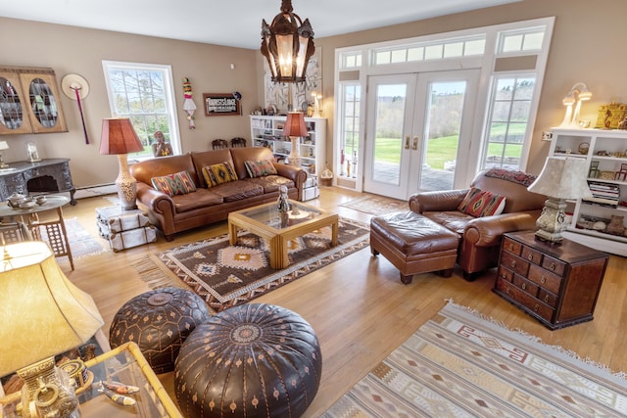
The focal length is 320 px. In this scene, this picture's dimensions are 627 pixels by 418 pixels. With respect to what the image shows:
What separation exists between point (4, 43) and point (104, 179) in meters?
2.25

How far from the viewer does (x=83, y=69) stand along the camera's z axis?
521 centimetres

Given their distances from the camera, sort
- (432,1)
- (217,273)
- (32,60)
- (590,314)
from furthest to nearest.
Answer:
(32,60) > (432,1) > (217,273) > (590,314)

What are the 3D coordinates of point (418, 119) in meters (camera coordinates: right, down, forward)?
(1.63, -1.38, 5.04)

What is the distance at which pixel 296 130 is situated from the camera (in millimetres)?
5613

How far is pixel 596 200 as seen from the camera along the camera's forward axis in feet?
11.6

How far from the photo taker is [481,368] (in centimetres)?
206

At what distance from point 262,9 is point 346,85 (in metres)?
2.13

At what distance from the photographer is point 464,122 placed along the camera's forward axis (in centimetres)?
459

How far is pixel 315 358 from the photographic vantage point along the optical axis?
1.70 m

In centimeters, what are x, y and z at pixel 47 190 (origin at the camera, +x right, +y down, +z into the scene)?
(-409, -29, 499)

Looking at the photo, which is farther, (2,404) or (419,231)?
(419,231)

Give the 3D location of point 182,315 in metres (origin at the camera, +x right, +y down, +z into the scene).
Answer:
(-0.79, 0.65, 1.96)

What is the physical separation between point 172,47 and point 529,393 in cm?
702

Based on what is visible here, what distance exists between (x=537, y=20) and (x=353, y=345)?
419 centimetres

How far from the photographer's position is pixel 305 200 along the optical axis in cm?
540

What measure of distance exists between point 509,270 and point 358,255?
1446mm

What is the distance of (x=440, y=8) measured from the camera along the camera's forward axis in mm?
4176

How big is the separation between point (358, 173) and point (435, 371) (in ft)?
14.3

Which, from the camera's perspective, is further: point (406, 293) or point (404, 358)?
point (406, 293)

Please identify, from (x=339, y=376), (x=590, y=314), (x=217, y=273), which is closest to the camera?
(x=339, y=376)

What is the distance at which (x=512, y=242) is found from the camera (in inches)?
105

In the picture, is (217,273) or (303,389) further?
(217,273)
